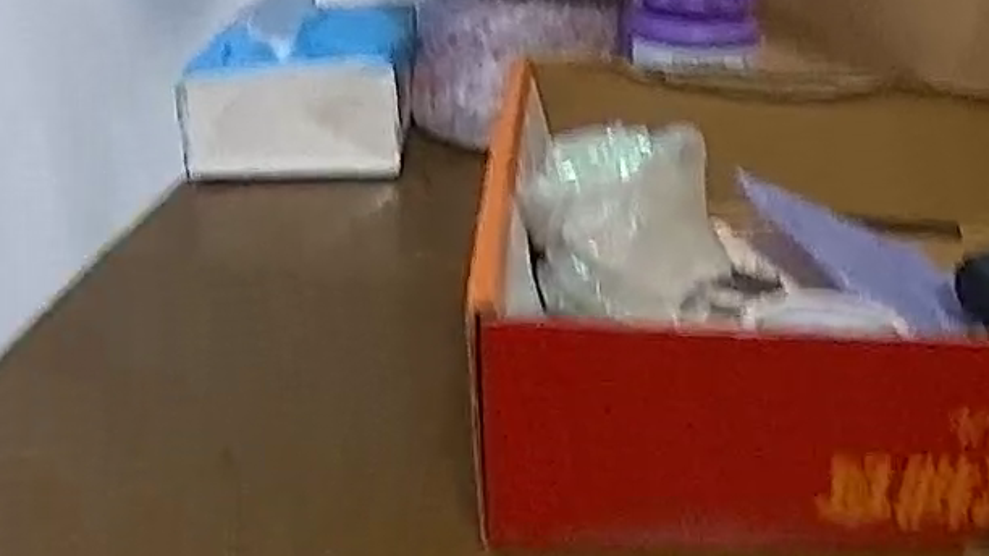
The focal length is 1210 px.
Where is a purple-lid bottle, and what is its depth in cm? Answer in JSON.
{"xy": [692, 18], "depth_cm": 50.8}
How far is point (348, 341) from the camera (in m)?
0.402
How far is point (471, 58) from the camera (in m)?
0.538
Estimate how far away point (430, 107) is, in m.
0.561
